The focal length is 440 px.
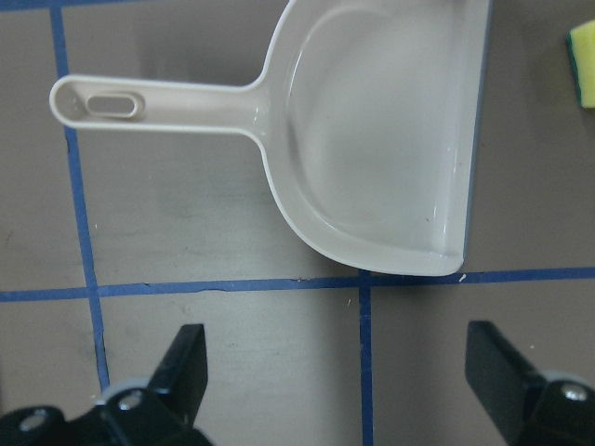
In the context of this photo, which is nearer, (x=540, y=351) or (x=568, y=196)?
(x=568, y=196)

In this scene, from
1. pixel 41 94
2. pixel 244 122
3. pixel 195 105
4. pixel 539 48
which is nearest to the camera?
pixel 195 105

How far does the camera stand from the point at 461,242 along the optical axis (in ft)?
1.166

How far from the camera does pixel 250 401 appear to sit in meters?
0.397

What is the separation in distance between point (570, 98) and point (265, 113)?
23.9cm

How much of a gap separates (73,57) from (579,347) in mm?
489

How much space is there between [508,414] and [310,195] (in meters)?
0.258

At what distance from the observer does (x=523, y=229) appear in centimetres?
36.0

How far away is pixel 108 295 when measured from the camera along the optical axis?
0.385 m

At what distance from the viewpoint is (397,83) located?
0.339 metres

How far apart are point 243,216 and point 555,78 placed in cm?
27.1

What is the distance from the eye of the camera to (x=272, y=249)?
0.372m

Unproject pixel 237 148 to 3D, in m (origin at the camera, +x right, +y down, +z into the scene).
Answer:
(-0.055, -0.061, 0.357)

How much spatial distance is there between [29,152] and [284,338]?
0.269 m

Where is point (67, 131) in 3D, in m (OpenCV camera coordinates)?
(-0.197, -0.075, 0.360)

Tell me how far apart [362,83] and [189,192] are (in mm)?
167

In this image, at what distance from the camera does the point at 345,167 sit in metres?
0.351

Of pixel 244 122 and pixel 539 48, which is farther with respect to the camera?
pixel 539 48

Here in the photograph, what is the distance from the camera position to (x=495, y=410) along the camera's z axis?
0.393ft

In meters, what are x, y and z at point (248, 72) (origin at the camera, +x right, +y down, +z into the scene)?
(-0.045, -0.119, 0.346)

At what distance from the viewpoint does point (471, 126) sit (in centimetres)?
34.4

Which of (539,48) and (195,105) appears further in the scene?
(539,48)

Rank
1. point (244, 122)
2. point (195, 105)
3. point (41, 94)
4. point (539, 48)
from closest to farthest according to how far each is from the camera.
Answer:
point (195, 105), point (244, 122), point (539, 48), point (41, 94)
